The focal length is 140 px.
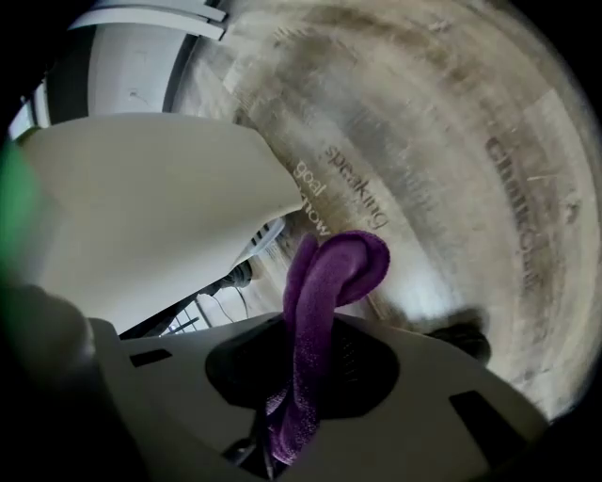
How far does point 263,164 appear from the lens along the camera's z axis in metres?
0.184

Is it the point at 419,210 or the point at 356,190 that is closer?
the point at 419,210

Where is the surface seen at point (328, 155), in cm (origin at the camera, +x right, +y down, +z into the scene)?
(3.3, -11.4, 16.7)

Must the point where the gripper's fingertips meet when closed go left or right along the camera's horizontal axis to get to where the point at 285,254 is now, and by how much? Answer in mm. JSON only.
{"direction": "left", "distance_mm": 28}

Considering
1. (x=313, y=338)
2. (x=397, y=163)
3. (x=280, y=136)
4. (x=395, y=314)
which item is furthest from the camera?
(x=280, y=136)

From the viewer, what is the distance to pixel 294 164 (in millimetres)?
200

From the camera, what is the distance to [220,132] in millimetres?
157

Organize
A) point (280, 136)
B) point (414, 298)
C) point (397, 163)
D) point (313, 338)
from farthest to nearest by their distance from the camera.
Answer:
point (280, 136)
point (414, 298)
point (397, 163)
point (313, 338)

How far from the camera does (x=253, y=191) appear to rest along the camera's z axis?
0.506 ft

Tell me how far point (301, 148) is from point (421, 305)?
10.85 inches

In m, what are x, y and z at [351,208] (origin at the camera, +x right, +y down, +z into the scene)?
(0.060, -0.044, 0.173)

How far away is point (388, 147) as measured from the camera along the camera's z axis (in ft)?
0.408

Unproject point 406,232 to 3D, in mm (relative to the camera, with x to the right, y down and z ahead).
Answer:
(117, -12, 141)

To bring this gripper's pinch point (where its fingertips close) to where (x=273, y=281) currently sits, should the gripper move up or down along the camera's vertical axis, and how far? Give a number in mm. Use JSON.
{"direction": "down", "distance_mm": 35}

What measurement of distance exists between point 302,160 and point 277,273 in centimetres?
22.2

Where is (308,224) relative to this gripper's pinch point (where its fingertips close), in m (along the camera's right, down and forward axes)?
(0.015, -0.082, 0.112)

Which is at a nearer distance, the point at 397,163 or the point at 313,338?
the point at 313,338

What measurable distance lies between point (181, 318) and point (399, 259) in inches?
114.87

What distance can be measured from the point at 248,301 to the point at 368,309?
0.400 meters

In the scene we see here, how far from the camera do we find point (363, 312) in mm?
205

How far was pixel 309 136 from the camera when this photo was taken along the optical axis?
0.171 metres

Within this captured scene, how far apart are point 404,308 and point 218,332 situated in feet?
0.711

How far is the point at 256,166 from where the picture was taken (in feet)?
0.567

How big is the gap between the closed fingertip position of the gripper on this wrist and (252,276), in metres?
0.301

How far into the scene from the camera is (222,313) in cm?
82.5

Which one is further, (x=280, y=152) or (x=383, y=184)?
(x=280, y=152)

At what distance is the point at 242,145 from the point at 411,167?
21.9cm
